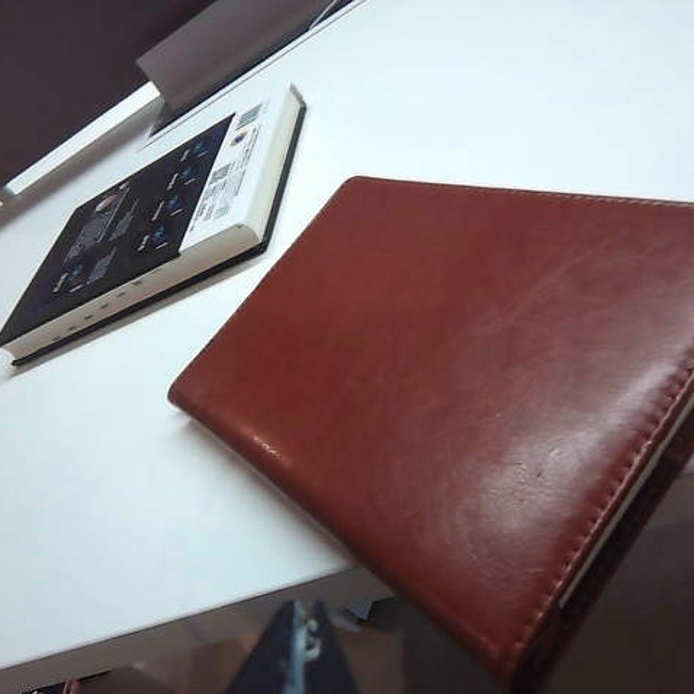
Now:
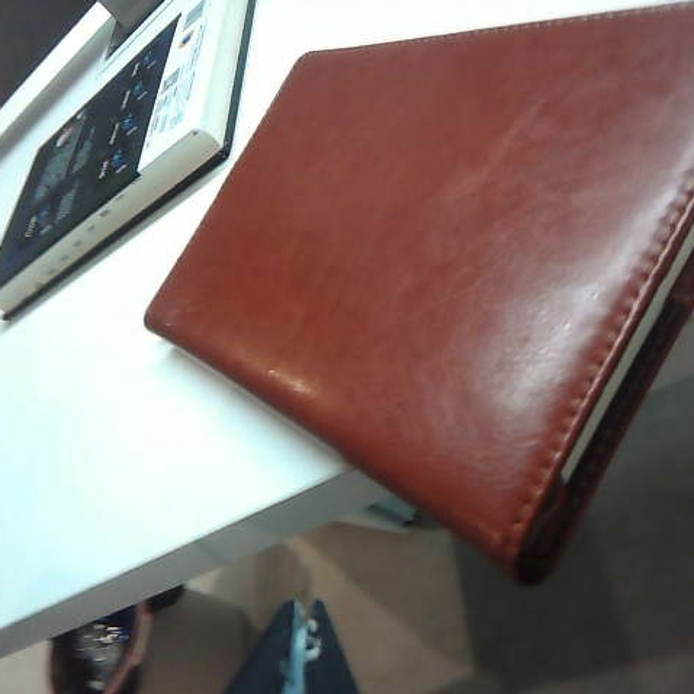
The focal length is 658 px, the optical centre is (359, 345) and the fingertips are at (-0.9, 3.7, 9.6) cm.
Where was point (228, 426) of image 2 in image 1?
[236, 508]
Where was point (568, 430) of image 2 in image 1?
[570, 562]
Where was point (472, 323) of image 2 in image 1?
[490, 450]
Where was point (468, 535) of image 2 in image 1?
[471, 647]
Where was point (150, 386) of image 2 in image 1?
[161, 457]
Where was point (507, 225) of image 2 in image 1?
[528, 368]
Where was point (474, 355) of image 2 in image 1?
[489, 480]
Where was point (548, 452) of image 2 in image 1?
[551, 579]
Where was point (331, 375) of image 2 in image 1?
[353, 477]
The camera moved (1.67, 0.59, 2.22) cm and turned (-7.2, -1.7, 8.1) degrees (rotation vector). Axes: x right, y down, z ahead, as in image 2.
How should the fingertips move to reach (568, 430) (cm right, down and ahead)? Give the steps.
Same point in image 1: (570, 562)
Lens distortion: small
Without the rotation = (570, 562) rotated by (7.2, 1.7, -8.1) degrees = (607, 443)
Disparity in x = 607 - 568 = 39 px
Pixels from centre = 607 - 359 = 248 px
Depth = (focal length · move right - pixels from centre · move ahead) / disparity = (658 · 1.67 - 248 · 2.22) / 39 = (1098.86 - 550.56) / 39 = 548.3 / 39 = 14.1 cm
Right of the camera = (x - centre x) · depth / focal length = (568 - 359) · 14.1 / 658 = 4.5 cm
Down from the camera = (y - centre y) · depth / focal length = (430 - 345) · 14.1 / 658 = 1.8 cm
Offset = (right, down, depth) - fingertips = (4.5, 1.8, 14.1) - (-0.9, 3.7, 9.6) = (5.4, -1.9, 4.5) cm
Would closing now pinch that exact spot? no
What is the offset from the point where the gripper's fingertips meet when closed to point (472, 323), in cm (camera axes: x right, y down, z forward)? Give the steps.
Same point in image 1: (490, 450)
Lens distortion: small
Without the rotation = (490, 450) rotated by (7.2, 1.7, -8.1) degrees = (517, 346)
Disparity in x = 517 - 472 = 45 px
Pixels from centre = 517 - 359 = 158 px
Depth = (focal length · move right - pixels from centre · move ahead) / disparity = (658 · 1.67 - 158 · 2.22) / 45 = (1098.86 - 350.76) / 45 = 748.1 / 45 = 16.6 cm
Right of the camera = (x - centre x) · depth / focal length = (472 - 359) · 16.6 / 658 = 2.9 cm
Down from the camera = (y - centre y) · depth / focal length = (323 - 345) · 16.6 / 658 = -0.6 cm
Offset = (right, down, depth) - fingertips = (2.9, -0.6, 16.6) - (-0.9, 3.7, 9.6) = (3.8, -4.3, 7.0) cm
Would closing now pinch that exact spot? no
